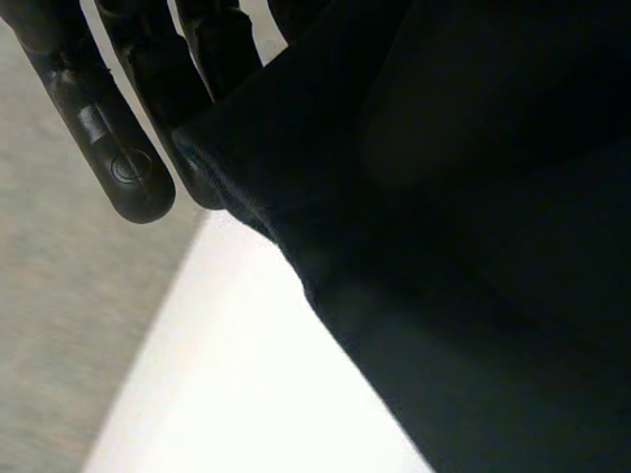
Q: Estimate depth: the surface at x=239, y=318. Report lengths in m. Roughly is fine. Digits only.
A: 0.41
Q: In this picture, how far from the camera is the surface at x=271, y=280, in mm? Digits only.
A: 388
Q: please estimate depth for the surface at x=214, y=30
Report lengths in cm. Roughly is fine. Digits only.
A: 13
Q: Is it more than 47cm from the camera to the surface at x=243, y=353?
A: no
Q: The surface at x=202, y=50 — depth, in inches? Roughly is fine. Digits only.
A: 5
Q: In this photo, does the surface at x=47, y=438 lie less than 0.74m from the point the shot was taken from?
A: yes
